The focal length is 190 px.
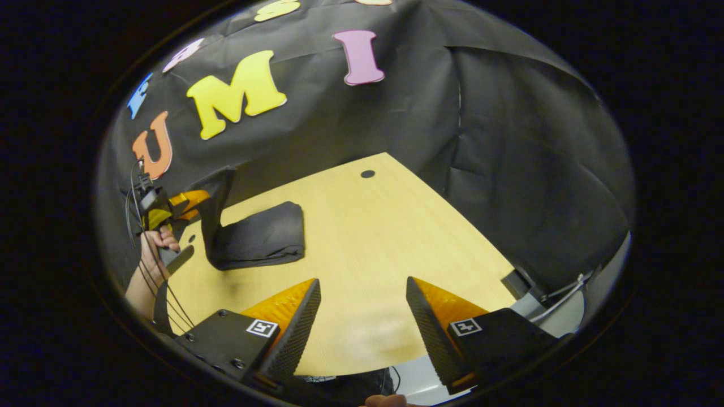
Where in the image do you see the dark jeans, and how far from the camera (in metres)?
[260, 237], 0.373 metres

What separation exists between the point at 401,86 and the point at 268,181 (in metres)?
0.60

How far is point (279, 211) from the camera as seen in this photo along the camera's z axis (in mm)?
439

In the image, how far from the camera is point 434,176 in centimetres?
73.7

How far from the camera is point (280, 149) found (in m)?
0.52

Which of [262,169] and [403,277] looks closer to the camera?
[403,277]

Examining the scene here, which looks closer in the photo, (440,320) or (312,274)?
(440,320)

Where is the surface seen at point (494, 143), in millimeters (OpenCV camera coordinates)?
(469, -263, 485)

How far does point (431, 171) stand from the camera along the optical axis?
716mm

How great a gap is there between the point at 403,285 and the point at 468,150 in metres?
0.64

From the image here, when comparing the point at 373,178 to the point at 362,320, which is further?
the point at 373,178

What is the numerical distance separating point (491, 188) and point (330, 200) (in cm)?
61.8

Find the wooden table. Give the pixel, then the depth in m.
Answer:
(373, 237), 0.365 m

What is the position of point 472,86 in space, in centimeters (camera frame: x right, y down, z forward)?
(38.8, -49.0, 41.3)

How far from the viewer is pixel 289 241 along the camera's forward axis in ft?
1.19

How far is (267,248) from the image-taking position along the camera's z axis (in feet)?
1.15

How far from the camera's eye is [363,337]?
0.21 m

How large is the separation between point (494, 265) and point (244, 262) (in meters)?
0.53

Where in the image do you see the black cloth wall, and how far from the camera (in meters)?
(509,152), 0.446 meters

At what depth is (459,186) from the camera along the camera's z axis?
745mm
